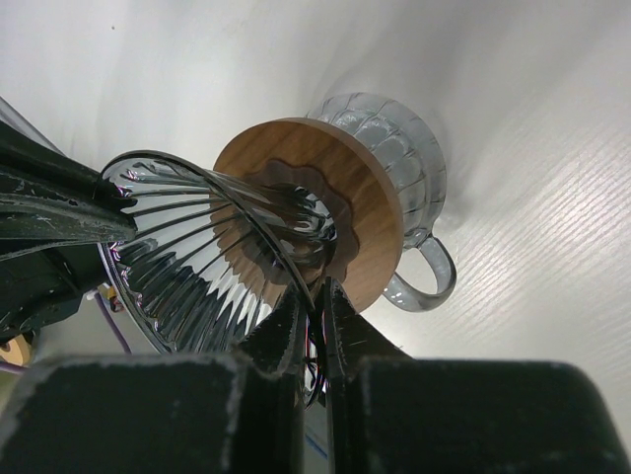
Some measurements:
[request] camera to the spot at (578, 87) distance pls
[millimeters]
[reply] About 203 millimeters.
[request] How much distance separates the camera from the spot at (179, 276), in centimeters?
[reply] Roughly 18.9 centimeters from the viewpoint.
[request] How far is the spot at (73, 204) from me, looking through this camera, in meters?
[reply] The camera is 0.138 meters from the spot at (73, 204).
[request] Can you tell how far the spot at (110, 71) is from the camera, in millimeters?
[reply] Close to 347 millimeters.
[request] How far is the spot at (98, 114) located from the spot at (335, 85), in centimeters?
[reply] Somewhere around 25.5 centimeters.
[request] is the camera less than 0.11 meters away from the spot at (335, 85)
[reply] no
